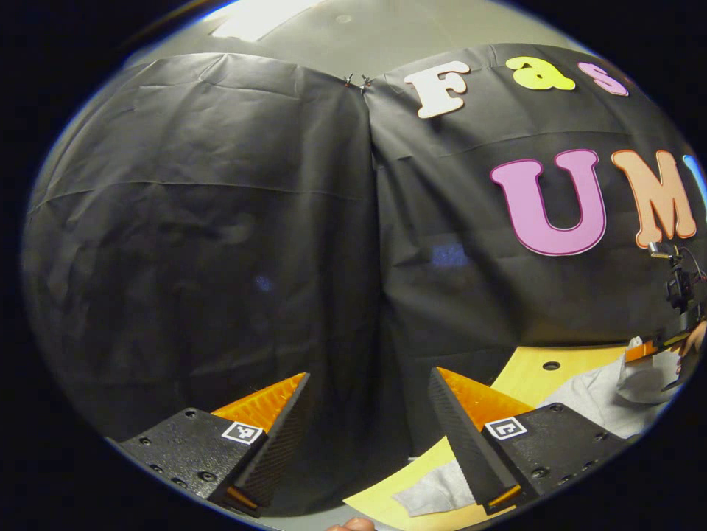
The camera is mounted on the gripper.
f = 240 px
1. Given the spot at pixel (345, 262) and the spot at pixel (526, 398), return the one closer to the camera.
The spot at pixel (526, 398)
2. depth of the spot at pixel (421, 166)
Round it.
Approx. 72 centimeters
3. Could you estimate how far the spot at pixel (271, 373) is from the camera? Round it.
Approx. 39 centimeters
